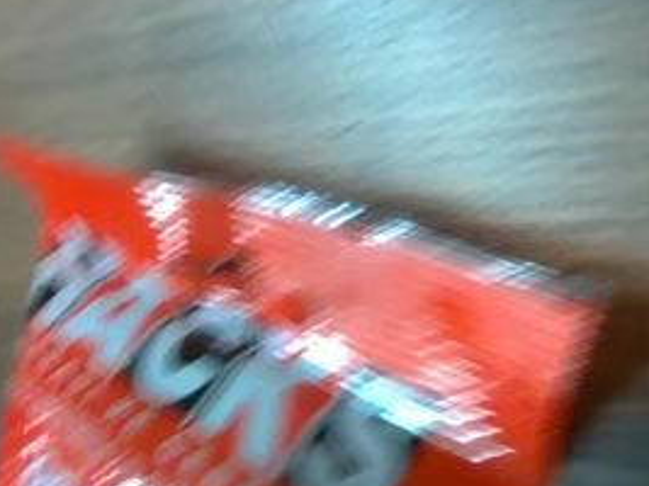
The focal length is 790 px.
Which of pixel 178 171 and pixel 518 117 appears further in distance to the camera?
pixel 178 171

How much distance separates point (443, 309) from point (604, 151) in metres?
0.033

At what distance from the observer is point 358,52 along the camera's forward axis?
13.2cm

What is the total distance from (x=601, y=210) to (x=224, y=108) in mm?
74

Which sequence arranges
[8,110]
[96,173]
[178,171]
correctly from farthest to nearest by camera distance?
[8,110]
[178,171]
[96,173]

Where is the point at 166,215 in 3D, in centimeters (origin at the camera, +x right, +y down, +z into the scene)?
(-2.5, -0.4, 13.1)

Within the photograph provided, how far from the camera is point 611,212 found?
0.109m

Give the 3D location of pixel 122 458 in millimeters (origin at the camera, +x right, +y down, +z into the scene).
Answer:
(-31, 34, 127)

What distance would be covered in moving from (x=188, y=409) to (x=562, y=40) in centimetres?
7.9

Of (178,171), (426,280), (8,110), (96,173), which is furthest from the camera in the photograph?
(8,110)

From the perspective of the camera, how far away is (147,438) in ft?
0.413

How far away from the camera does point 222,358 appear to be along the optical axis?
4.95 inches

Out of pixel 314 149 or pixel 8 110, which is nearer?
pixel 314 149

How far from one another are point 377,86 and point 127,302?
2.20 inches

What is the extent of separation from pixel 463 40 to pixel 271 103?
40mm

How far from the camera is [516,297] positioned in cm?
9.9

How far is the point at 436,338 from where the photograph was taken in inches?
4.16

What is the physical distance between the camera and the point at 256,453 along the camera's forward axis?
0.116m

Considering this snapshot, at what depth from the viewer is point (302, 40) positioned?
13.9 centimetres

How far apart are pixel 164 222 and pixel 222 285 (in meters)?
0.015

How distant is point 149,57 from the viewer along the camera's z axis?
0.162m

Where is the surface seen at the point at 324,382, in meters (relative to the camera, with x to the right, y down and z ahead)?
(0.000, 0.021, 0.117)

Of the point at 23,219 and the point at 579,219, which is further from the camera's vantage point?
the point at 23,219
